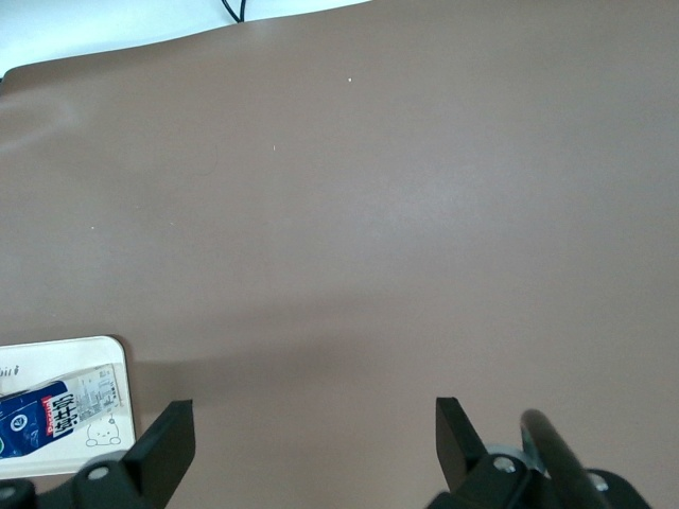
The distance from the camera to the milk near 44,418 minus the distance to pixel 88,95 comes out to -5.8 in.
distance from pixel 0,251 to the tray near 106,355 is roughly 9.9 in
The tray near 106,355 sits 26.1 in from the camera.
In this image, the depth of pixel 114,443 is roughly 26.3 in.
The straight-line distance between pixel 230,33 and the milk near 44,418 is 23.7 in.
